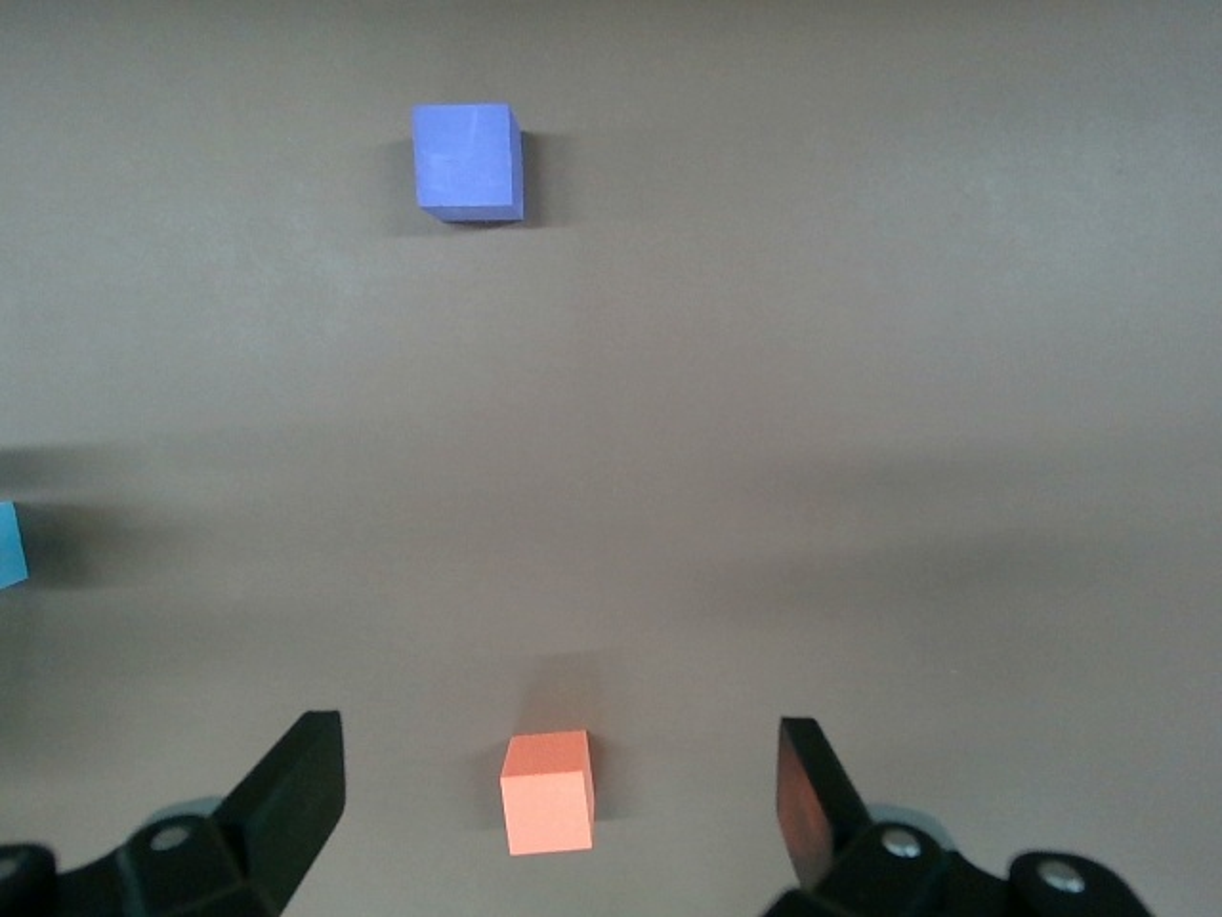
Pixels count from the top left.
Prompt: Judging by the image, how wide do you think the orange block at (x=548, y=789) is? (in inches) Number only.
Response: 2.8

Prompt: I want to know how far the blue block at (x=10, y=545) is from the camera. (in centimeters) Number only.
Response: 54.1

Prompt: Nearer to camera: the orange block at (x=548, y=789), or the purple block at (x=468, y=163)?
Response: purple block

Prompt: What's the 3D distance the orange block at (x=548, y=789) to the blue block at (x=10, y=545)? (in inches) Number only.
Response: 17.2

